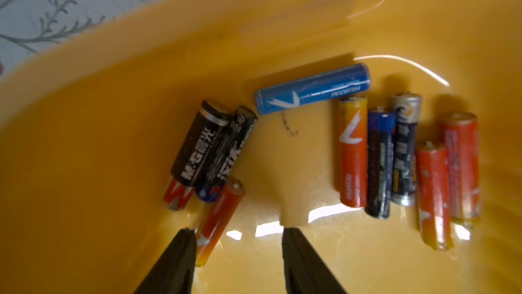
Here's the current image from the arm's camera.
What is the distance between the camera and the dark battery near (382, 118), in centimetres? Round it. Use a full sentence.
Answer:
The camera is separated from the dark battery near (382, 118) by 8 cm.
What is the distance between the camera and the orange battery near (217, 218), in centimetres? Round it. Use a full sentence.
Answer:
The camera is separated from the orange battery near (217, 218) by 9 cm.
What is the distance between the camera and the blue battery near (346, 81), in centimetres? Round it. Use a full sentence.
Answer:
The camera is separated from the blue battery near (346, 81) by 8 cm.
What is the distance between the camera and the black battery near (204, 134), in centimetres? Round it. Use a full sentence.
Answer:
The camera is separated from the black battery near (204, 134) by 9 cm.
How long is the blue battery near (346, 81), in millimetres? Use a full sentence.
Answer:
In real life, the blue battery near (346, 81) is about 43 mm long.
